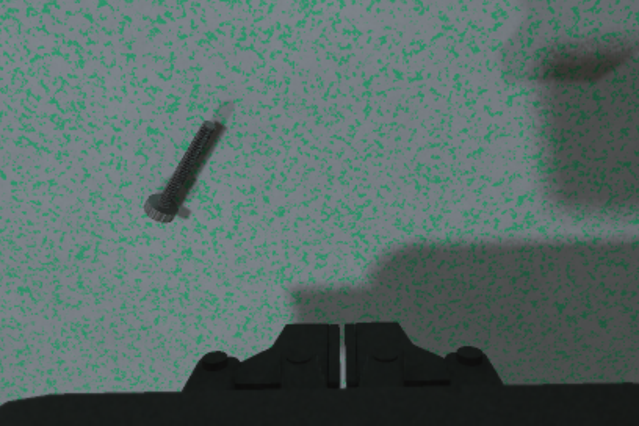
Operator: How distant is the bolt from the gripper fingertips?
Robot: approx 0.074m
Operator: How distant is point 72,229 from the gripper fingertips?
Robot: approx 0.102m
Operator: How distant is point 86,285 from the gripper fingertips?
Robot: approx 0.104m
